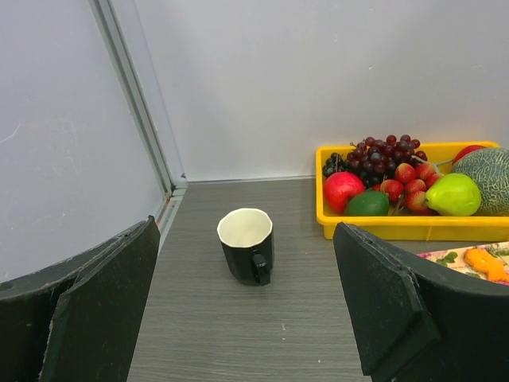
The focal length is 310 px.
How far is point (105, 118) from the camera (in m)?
0.576
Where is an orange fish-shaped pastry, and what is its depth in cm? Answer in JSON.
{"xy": [475, 258], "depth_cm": 47.7}
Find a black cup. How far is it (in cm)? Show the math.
Location: (244, 231)
Opposite edges: (245, 208), (245, 283)
Apparent span = 283 − 208 = 75 px
Real span ≈ 11.9 cm
Distance = focal length × real span / apparent span = 310 × 11.9 / 75 = 49.2 cm
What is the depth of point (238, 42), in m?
0.596
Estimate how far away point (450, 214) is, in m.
0.492
